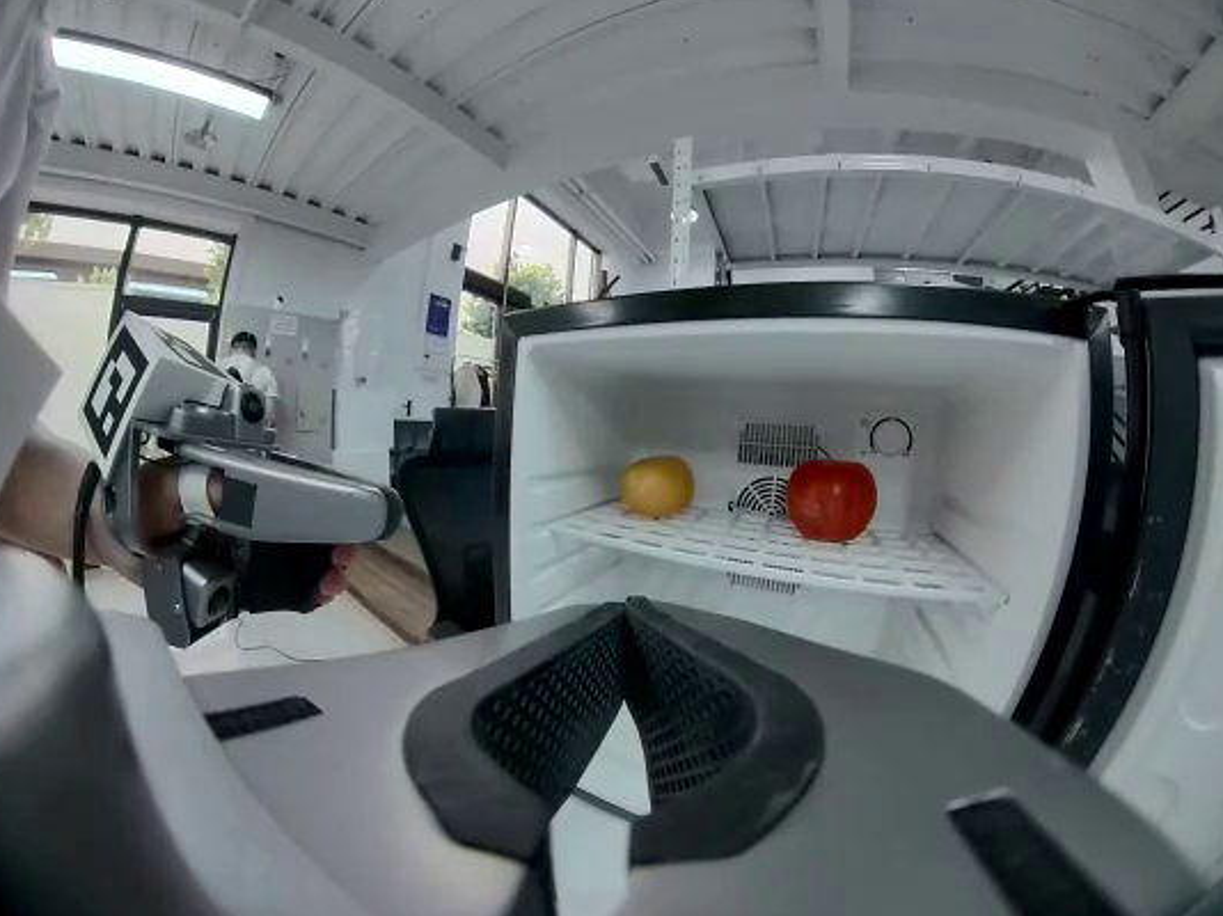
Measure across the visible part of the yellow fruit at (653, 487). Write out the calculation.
Real span ≈ 6.7 cm
Endpoints: (621, 487), (692, 487)
Span in pixels = 692 − 621 = 71 px
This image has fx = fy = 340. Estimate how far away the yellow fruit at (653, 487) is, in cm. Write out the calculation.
Depth = focal length × real span / span in pixels = 340 × 6.7 / 71 = 32.1 cm
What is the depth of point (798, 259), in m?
1.211
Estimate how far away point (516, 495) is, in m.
0.267
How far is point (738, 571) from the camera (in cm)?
22.2
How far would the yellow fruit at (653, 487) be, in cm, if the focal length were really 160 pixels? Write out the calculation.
Depth = focal length × real span / span in pixels = 160 × 6.7 / 71 = 15.1 cm
